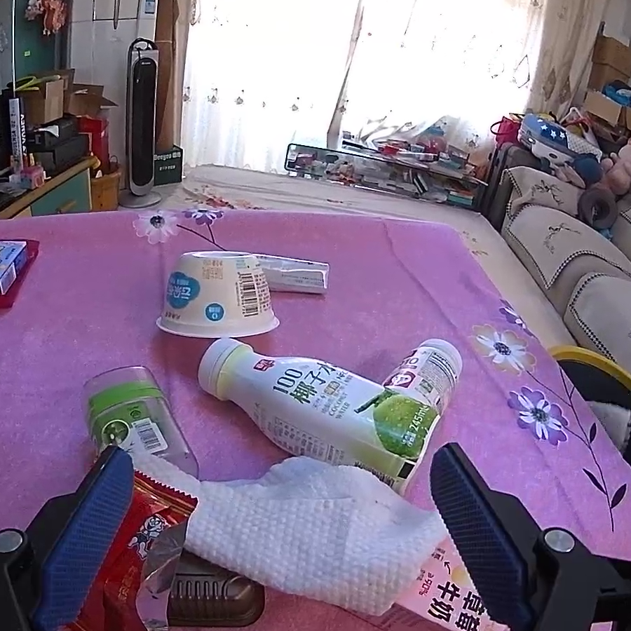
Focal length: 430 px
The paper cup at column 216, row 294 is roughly 7.5 cm across.
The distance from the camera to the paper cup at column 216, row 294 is 28.9 cm.
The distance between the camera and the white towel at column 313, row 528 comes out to 17.7 cm.
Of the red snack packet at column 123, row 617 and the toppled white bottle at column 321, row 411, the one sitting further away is the toppled white bottle.
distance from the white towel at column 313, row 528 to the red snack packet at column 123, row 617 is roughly 9.0 cm
